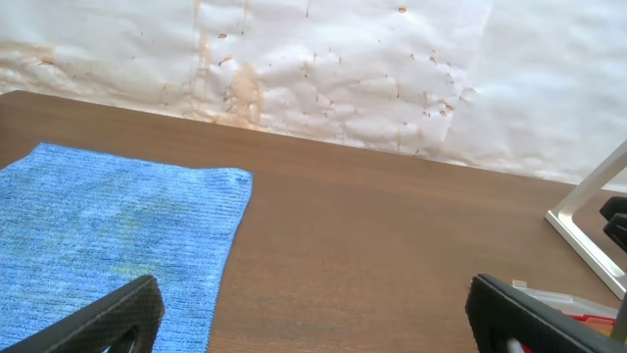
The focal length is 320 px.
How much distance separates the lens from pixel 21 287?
0.254 meters

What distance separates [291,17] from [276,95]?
0.434 feet

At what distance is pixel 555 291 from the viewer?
363mm

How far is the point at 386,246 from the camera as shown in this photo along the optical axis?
38.3cm

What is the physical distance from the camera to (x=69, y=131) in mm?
485

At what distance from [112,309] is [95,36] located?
633 mm

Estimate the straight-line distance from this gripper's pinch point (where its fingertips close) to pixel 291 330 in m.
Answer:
0.193

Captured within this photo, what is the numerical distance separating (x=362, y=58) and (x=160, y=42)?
353 mm

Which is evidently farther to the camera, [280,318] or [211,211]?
[211,211]

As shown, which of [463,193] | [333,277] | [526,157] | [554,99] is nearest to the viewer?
[333,277]

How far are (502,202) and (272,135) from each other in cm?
41.3

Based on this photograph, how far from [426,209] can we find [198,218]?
0.320 meters

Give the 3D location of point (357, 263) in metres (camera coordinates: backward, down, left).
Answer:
(-0.349, 0.094, -0.055)

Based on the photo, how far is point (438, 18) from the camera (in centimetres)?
51.7

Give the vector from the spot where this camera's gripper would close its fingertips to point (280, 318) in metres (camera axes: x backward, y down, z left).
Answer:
(-0.178, 0.086, 0.023)

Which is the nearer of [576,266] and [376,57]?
[576,266]

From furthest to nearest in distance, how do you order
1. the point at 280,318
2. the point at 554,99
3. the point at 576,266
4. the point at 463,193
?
the point at 554,99, the point at 463,193, the point at 576,266, the point at 280,318

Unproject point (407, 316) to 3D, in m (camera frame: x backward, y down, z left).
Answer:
(-0.300, 0.131, -0.095)

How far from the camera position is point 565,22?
1.701 ft

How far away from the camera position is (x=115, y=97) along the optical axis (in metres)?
0.592

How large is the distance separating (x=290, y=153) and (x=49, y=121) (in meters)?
0.389

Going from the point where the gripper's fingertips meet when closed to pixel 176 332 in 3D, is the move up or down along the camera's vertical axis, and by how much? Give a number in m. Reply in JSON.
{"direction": "down", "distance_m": 0.085}

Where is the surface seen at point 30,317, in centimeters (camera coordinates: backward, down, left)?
(-23.6, 10.4, 20.7)

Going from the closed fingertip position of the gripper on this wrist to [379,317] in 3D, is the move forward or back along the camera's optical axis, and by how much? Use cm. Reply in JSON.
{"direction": "forward", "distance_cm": 19.7}

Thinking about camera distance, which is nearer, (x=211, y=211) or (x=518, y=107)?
(x=211, y=211)

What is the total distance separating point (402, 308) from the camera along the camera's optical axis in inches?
12.10

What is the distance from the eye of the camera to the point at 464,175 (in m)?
0.593
